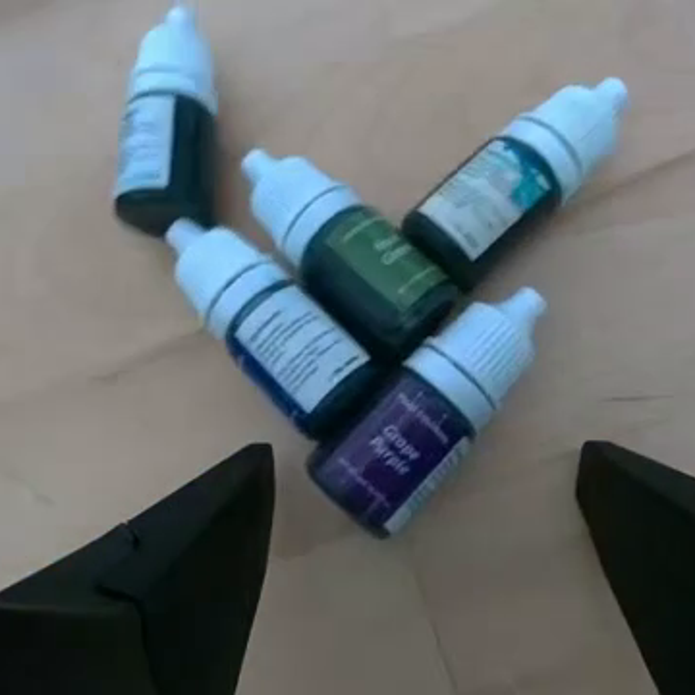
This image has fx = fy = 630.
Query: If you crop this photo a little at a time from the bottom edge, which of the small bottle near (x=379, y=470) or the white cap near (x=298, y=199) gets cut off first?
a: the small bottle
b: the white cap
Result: a
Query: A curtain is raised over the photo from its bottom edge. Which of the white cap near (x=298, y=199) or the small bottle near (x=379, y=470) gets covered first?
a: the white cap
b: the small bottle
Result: b
